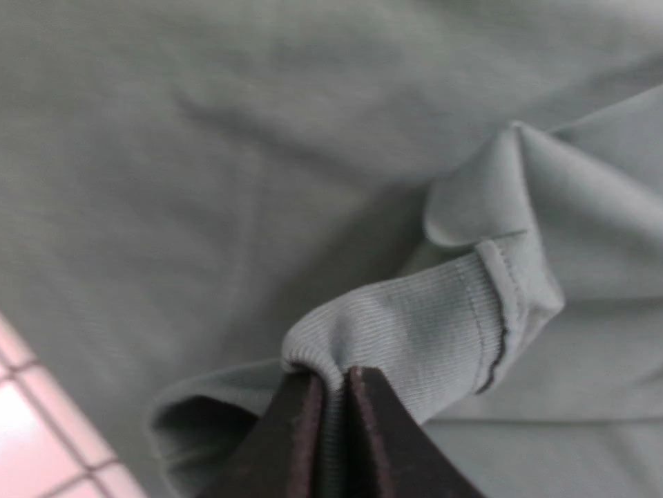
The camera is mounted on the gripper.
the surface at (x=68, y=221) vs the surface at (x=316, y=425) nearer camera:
the surface at (x=316, y=425)
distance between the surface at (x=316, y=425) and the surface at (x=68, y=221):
133 mm
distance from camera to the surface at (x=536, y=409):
217 mm
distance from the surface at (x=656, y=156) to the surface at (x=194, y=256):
155 mm
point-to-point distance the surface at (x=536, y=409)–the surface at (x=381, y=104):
117 mm
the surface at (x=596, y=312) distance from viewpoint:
219 mm
